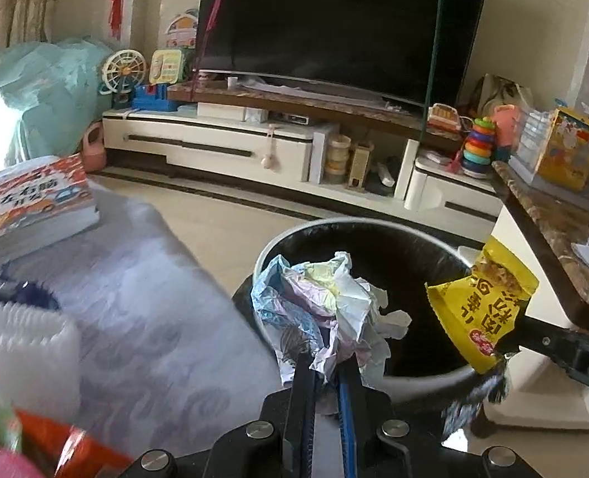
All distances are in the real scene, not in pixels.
Tell me the distance between point column 465, row 206 and point column 350, row 407. Answer: Estimated: 1.3 m.
From the viewpoint of this shot, is point column 350, row 407 under 0.054 m away? Answer: No.
Point column 568, row 36 closer than 0.5 m to the lens? Answer: No.
Using depth, how far is point column 268, row 179 from point column 568, row 36? Answer: roughly 1.7 m
Need depth of point column 268, row 179 from the camera. Answer: Roughly 1.4 m.
How much further from the camera does point column 136, row 106 appear to be than point column 465, row 206? Answer: Estimated 0.2 m.
Looking at this photo, what's the depth of point column 376, row 137? Answer: It's roughly 1.4 m from the lens.
Checking: how far is point column 302, row 164 from my camera right now? Answer: I'd say 1.3 m.
